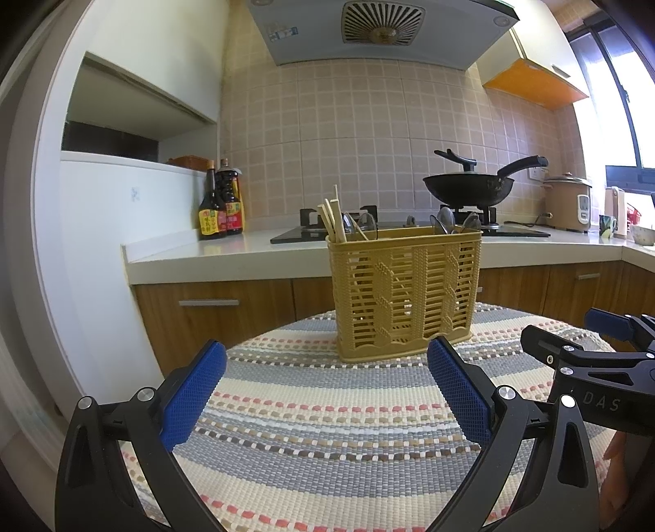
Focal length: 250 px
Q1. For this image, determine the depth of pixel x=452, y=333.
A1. Approximately 11.3 in.

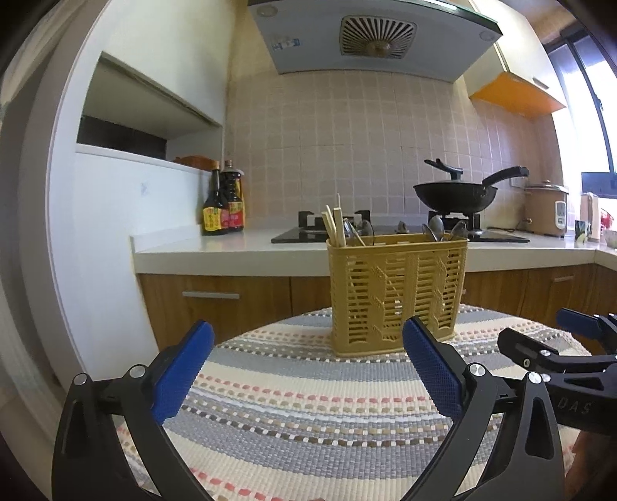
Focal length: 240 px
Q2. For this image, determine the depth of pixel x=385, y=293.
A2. Approximately 10.4 in.

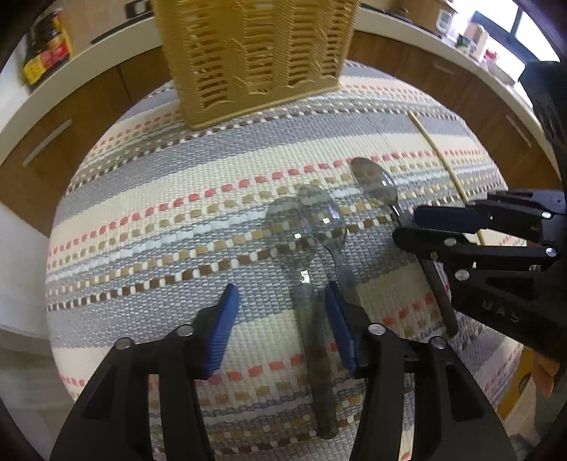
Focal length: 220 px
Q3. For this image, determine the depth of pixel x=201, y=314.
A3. Approximately 3.4 in.

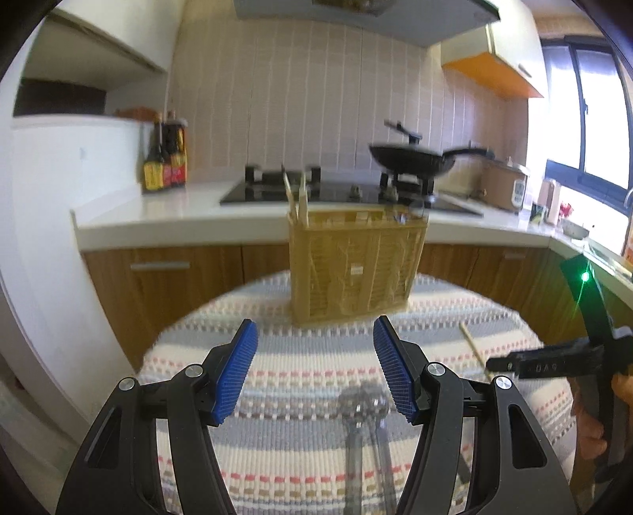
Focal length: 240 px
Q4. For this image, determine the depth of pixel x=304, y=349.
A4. Approximately 11.4 in.

